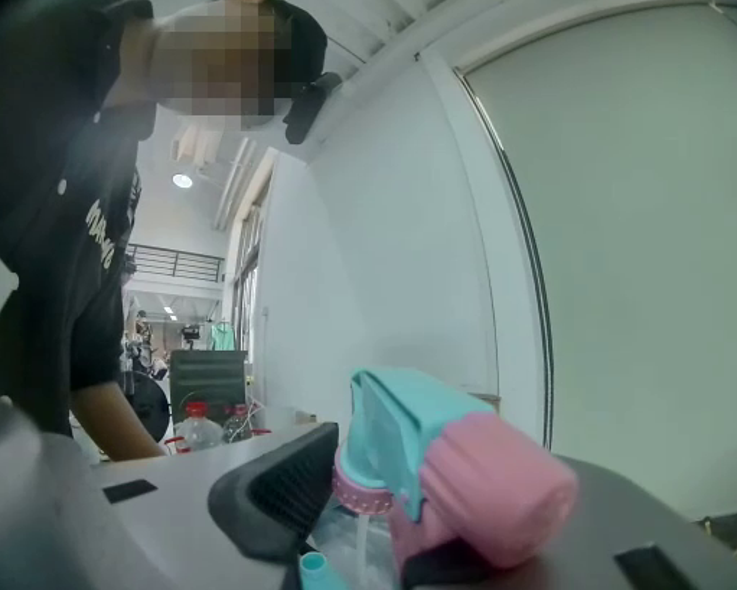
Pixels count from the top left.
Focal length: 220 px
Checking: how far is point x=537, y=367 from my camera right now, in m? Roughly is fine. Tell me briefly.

The depth of point x=537, y=367 is 0.41m.

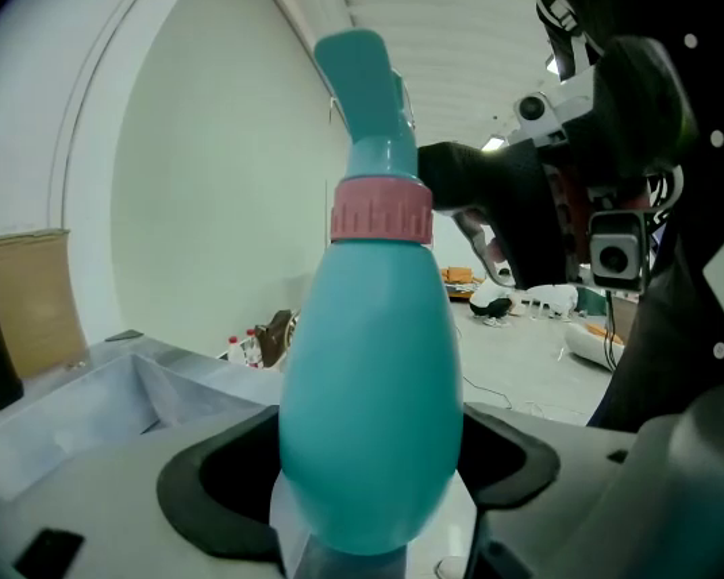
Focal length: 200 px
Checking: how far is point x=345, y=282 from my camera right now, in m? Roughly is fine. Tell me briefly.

The depth of point x=345, y=282 is 0.07m.

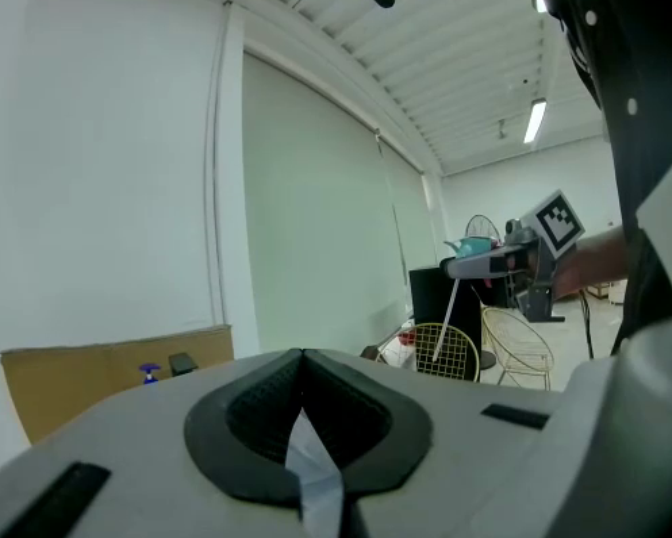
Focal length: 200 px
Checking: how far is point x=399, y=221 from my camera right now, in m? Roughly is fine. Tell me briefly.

The depth of point x=399, y=221 is 2.25m.

